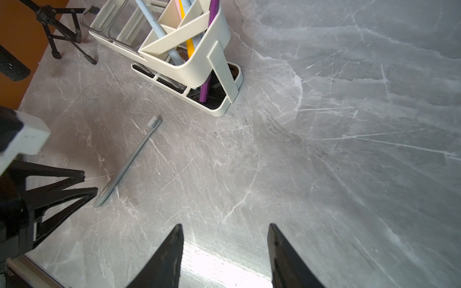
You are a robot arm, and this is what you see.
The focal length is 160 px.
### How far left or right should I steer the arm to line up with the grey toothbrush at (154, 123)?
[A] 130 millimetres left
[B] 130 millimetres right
A

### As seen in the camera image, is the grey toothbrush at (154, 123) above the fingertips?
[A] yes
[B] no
A

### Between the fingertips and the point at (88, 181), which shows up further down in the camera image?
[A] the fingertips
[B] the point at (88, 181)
A

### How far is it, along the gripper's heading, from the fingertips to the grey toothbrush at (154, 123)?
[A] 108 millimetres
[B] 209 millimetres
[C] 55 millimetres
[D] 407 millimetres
B

